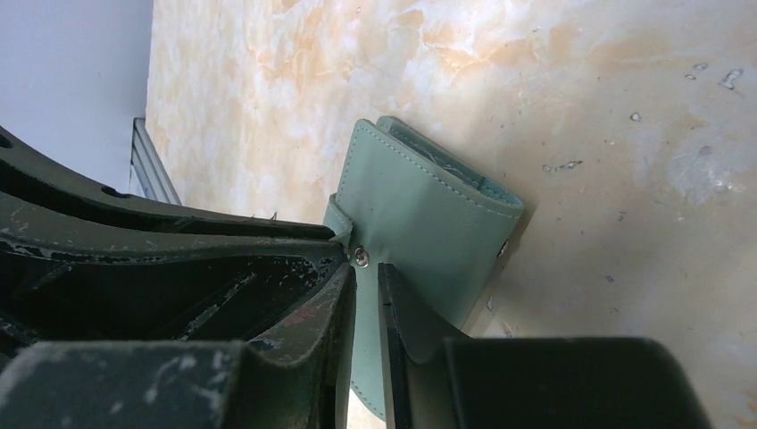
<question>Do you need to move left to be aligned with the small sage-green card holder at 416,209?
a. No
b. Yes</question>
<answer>a</answer>
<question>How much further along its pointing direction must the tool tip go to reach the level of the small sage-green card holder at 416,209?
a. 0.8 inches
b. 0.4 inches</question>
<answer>b</answer>
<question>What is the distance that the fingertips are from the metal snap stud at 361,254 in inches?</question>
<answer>0.5 inches</answer>
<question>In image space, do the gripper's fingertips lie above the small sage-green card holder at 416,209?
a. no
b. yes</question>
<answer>a</answer>
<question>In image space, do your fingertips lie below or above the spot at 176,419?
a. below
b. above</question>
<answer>b</answer>
